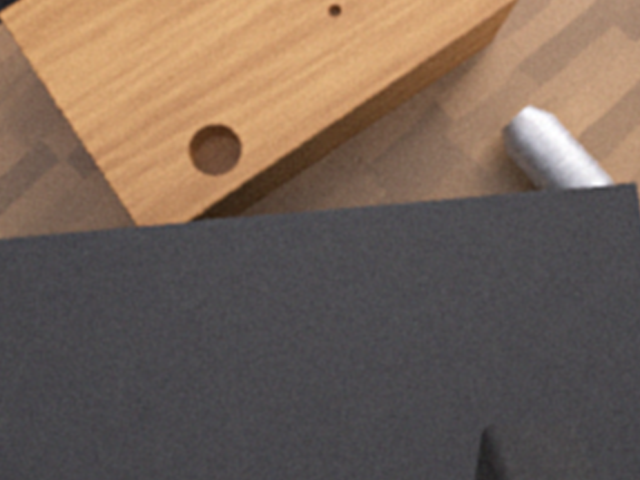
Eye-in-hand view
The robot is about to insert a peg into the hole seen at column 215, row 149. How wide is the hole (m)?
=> 0.017 m
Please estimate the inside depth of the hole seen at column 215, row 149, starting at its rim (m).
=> 0.016 m
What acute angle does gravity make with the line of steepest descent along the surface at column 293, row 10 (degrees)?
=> 90 deg
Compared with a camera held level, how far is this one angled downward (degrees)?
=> 83 deg
